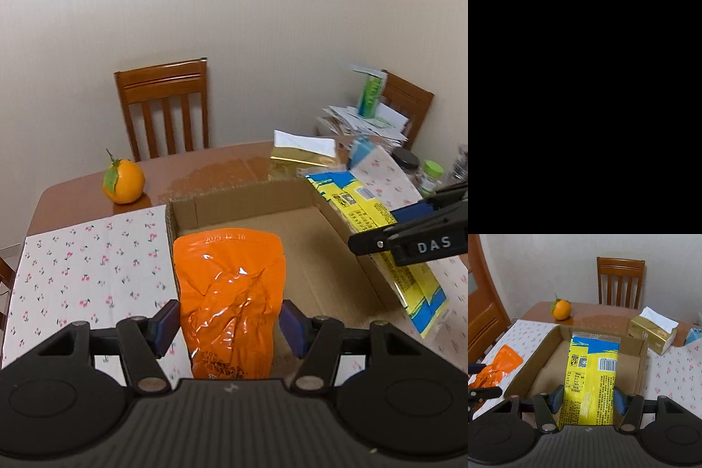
[request] For this image, is the yellow-blue packet located at (591, 375) less than 10 inches away from the camera?
[reply] yes
[request] Pick the farther one: the point at (549, 402) or the point at (639, 444).
[reply] the point at (549, 402)
[request] Nearer to camera: the point at (491, 351), or the point at (578, 251)?
[reply] the point at (491, 351)
[request] I want to know how far the point at (493, 278) is from the camera. Report lengths in inches.
[reply] 55 inches
[request] How far does the camera sit from the point at (556, 294) in inches?
[reply] 54 inches
[request] Camera-to-point at (603, 370) range in inches?
[reply] 6 inches
